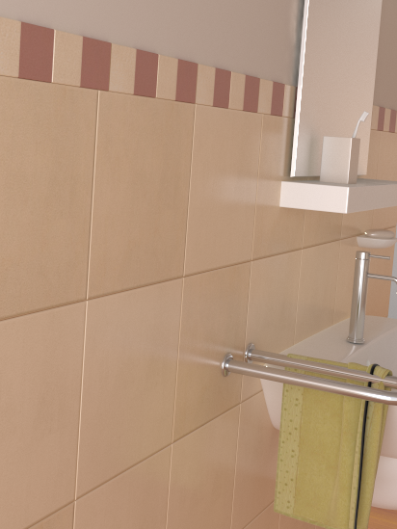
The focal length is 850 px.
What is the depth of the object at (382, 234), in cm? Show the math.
Opposite edges: (364, 234), (396, 237)
Physical span ≈ 8.3 cm
Span in pixels = √((396 - 364)² + (237 - 234)²) = 32 px
Depth = focal length × physical span / span in pixels = 850 × 8.3 / 32 = 220.5 cm
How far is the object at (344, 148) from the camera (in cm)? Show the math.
Opposite edges: (363, 112), (350, 183)
Physical span ≈ 14.8 cm
Span in pixels = √((363 - 350)² + (183 - 112)²) = 72 px
Depth = focal length × physical span / span in pixels = 850 × 14.8 / 72 = 174.7 cm
